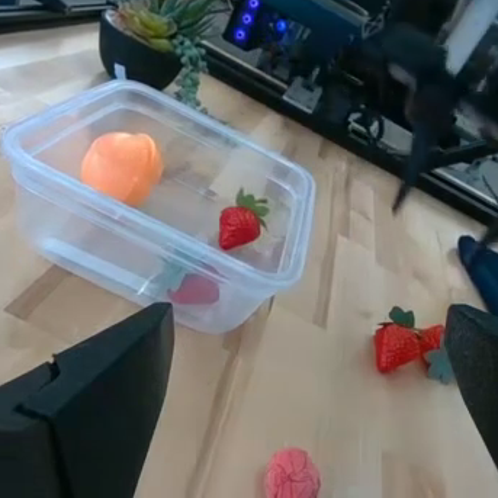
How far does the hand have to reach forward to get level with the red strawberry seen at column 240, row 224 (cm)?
The red strawberry seen at column 240, row 224: 21.8 cm.
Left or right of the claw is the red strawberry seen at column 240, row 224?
For the red strawberry seen at column 240, row 224, it's left.
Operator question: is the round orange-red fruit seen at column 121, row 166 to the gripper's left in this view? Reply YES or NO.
YES.
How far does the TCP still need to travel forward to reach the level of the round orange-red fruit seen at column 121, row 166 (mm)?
The round orange-red fruit seen at column 121, row 166: 215 mm.
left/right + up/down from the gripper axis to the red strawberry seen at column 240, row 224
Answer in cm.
It's 3.2 cm to the left and 4.7 cm down in the gripper's frame.
